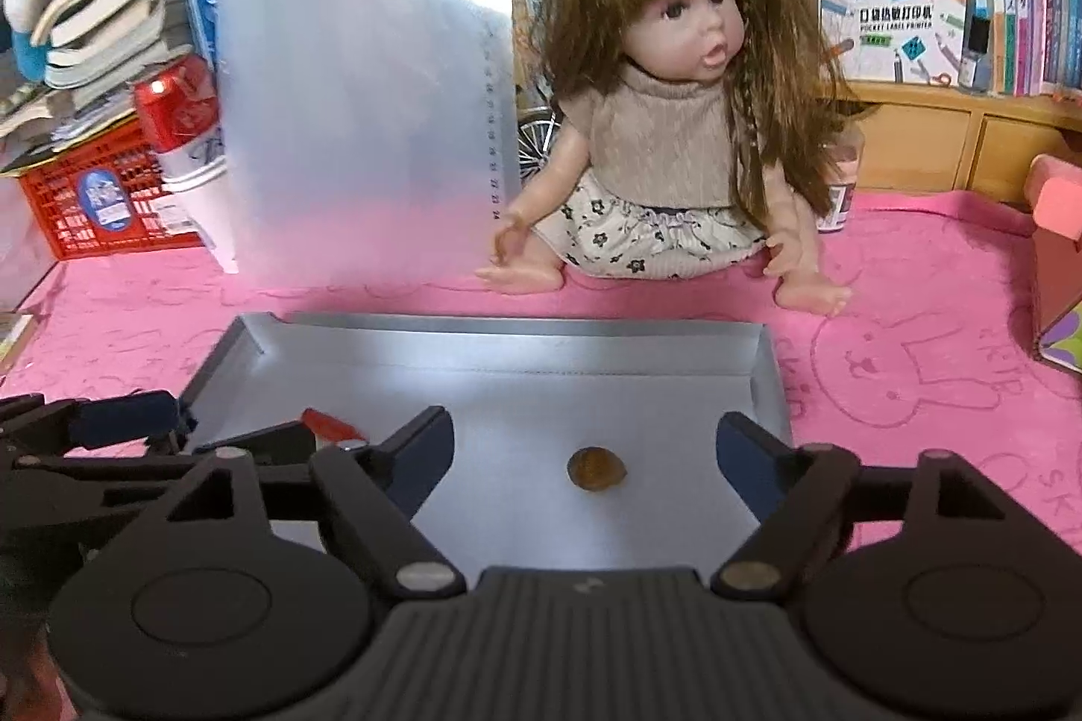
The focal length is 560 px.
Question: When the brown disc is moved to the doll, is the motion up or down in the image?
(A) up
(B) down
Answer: (A)

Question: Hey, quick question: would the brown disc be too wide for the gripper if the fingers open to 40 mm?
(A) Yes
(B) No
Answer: (B)

